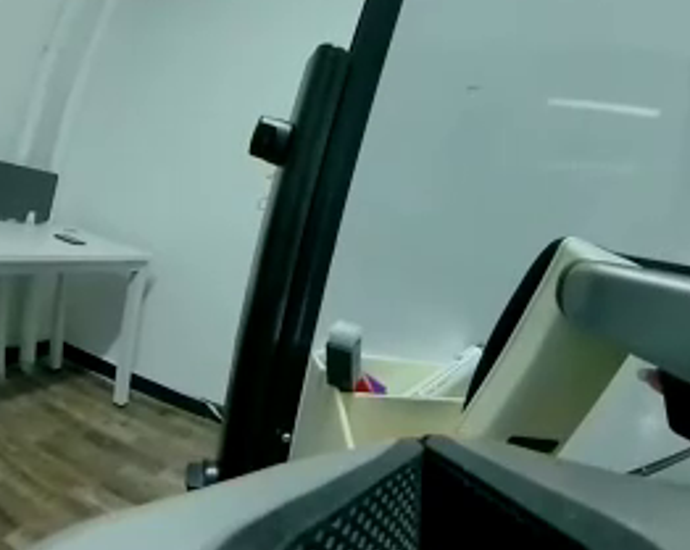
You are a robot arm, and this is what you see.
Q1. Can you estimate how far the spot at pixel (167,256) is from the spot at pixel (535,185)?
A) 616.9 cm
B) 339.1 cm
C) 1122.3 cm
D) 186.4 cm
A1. D

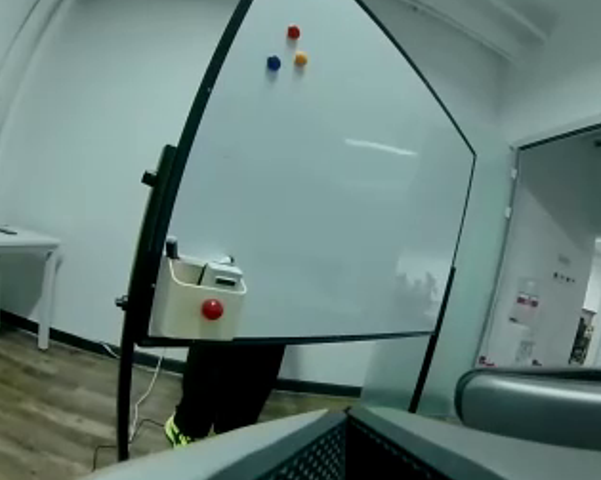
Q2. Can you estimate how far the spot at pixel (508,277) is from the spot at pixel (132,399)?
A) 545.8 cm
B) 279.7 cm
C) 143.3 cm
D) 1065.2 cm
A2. B

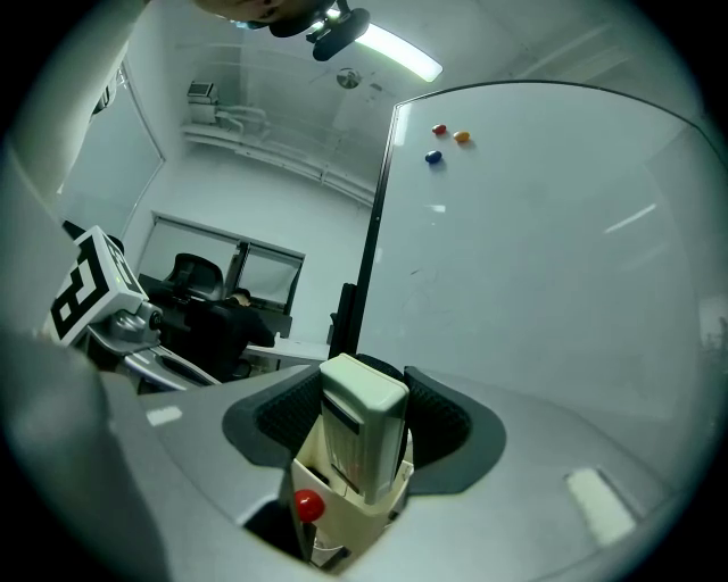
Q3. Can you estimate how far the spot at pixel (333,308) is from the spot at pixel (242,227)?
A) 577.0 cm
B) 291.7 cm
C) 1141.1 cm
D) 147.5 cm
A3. D

